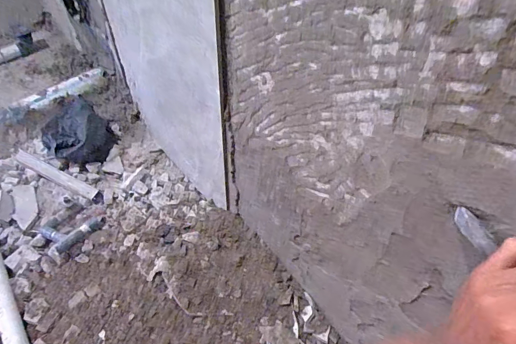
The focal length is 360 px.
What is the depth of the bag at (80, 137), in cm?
119.6
